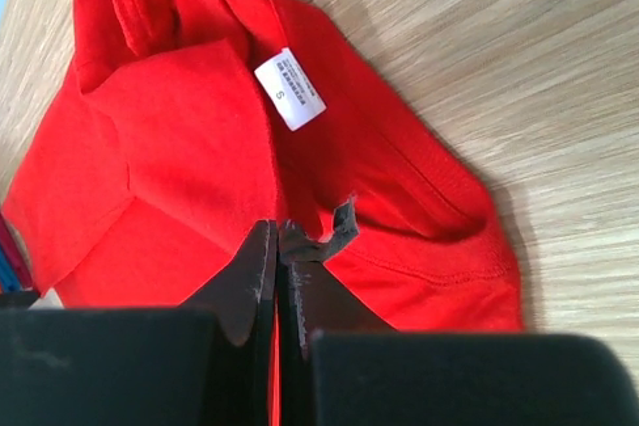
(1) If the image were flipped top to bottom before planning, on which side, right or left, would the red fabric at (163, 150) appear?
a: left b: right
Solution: a: left
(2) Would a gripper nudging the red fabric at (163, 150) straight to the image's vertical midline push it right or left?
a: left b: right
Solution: b: right
